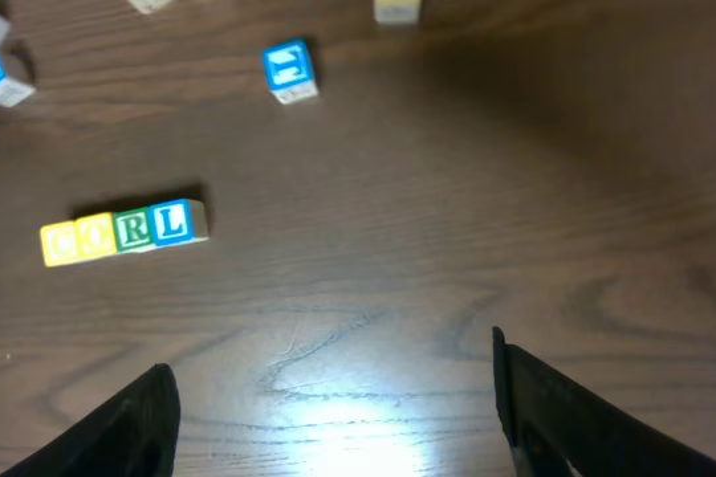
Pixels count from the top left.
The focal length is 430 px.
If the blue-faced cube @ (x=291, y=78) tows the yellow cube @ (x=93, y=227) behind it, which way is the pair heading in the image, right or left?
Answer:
Right.
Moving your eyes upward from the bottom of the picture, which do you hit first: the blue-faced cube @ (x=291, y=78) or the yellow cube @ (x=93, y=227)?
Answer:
The yellow cube.
